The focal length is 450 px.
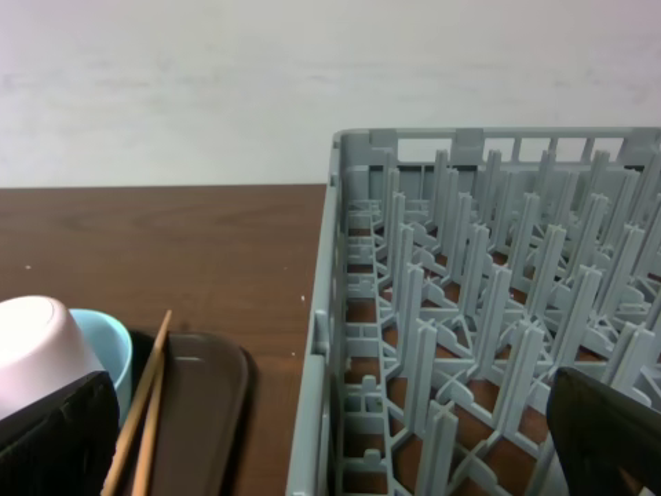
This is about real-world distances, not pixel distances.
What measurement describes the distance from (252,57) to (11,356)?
1.408 ft

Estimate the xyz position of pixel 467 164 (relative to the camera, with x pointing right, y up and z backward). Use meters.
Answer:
(0.151, 0.092, -0.496)

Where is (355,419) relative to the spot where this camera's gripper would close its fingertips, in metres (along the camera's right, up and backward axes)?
(0.017, -0.068, -0.173)

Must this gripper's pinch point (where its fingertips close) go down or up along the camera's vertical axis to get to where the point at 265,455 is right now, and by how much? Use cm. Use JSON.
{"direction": "down", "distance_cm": 9.0}

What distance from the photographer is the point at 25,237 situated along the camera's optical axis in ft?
1.66

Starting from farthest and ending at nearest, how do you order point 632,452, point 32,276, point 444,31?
point 444,31 > point 32,276 > point 632,452

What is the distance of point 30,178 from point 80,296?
32.8 cm

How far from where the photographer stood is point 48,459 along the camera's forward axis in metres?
0.07

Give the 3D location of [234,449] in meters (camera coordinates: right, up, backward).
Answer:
(-0.059, -0.123, -0.272)

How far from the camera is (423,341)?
0.23 metres

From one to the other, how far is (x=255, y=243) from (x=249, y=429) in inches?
9.30

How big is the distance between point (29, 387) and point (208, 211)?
0.34 metres

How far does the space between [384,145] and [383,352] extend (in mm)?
260

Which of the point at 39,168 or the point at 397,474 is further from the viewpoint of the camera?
the point at 39,168

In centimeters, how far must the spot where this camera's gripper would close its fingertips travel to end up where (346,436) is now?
18.3

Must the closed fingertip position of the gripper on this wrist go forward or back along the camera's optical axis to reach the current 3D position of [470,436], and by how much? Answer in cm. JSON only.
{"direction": "forward", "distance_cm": 16.9}

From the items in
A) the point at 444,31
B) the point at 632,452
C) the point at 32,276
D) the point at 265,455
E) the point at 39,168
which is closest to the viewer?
the point at 632,452

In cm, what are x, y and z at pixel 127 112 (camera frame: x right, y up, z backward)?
(-26.4, 17.7, -57.4)

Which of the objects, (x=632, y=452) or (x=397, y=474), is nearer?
(x=632, y=452)

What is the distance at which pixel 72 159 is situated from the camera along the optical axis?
2.000 feet

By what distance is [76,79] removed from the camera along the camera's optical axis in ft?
1.82

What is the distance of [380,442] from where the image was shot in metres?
0.26

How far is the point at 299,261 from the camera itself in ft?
1.49

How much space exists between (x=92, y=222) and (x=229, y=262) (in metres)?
0.21

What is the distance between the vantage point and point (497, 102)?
21.85 inches

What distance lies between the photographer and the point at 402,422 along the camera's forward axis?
269mm

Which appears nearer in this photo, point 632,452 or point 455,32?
point 632,452
